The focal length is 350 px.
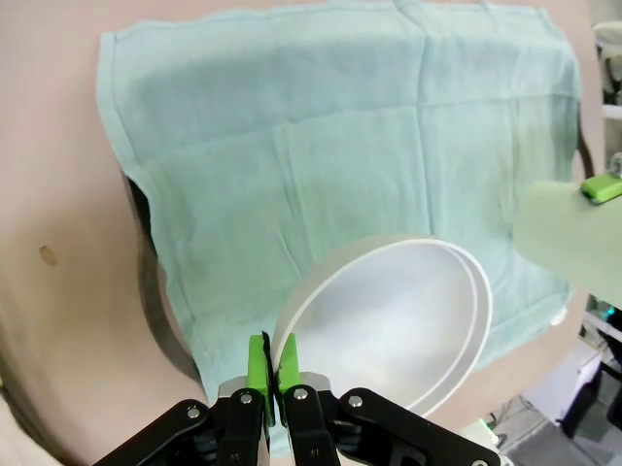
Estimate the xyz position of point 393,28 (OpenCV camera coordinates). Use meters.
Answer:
(0.058, -0.136, 0.194)

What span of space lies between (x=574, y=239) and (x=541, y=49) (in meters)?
0.186

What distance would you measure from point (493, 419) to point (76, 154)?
2.705 metres

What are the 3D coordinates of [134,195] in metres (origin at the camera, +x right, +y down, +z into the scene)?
(-0.096, -0.025, 0.184)

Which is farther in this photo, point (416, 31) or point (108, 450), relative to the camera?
point (108, 450)

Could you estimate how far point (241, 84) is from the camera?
0.615 feet

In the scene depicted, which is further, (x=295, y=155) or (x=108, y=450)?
(x=108, y=450)

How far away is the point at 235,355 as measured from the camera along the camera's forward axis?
0.245 m

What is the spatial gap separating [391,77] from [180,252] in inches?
6.95

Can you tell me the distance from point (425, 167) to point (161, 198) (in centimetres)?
18.2

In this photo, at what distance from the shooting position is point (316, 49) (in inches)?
7.42

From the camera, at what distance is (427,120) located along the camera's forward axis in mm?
235

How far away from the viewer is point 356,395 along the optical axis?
0.332 ft

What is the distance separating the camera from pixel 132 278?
22.2cm

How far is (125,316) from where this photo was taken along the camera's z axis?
9.00 inches

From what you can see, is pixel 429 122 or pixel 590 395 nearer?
pixel 429 122

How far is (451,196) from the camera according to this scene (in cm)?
25.9

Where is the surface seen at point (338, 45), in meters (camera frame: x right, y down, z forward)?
(0.021, -0.118, 0.190)

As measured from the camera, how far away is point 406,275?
0.165m

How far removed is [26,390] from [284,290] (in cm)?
24.9

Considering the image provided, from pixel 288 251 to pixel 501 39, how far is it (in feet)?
0.769

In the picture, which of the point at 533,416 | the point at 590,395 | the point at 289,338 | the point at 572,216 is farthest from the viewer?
the point at 533,416

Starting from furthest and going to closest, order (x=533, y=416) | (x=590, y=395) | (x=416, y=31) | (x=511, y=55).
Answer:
(x=533, y=416) → (x=590, y=395) → (x=511, y=55) → (x=416, y=31)
